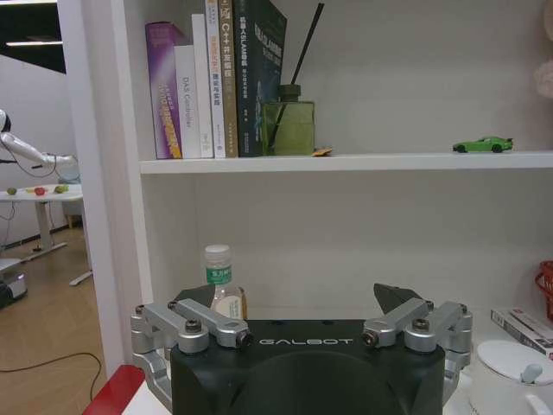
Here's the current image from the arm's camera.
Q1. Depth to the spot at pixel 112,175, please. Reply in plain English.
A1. Close to 75.5 centimeters.

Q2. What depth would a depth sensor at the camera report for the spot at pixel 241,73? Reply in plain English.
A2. It's roughly 50.3 centimeters from the lens.

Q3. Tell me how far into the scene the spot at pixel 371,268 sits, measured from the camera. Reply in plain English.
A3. Depth: 73.9 centimeters.

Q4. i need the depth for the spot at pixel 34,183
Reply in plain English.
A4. About 399.8 centimeters.

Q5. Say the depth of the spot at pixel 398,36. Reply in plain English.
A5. The spot at pixel 398,36 sits about 64.4 centimeters away.

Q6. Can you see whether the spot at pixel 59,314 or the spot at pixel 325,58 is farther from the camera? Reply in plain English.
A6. The spot at pixel 59,314, it's more distant.

